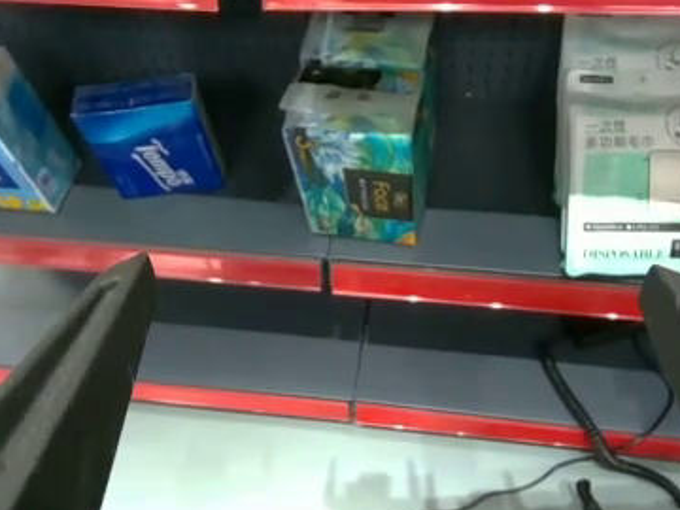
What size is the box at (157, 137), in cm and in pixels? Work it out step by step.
True span ≈ 14.6 cm
Edges: (91, 146), (211, 131)
Apparent span = √((211 − 91)² + (146 − 131)²) = 121 px
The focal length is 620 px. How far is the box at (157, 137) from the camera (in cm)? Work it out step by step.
Depth = focal length × true span ÷ apparent span = 620 × 14.6 ÷ 121 = 74.8 cm
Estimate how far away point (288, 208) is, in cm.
80.2
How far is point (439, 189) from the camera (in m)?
0.80
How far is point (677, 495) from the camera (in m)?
1.07
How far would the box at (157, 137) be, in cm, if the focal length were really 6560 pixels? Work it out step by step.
Depth = focal length × true span ÷ apparent span = 6560 × 14.6 ÷ 121 = 791.5 cm
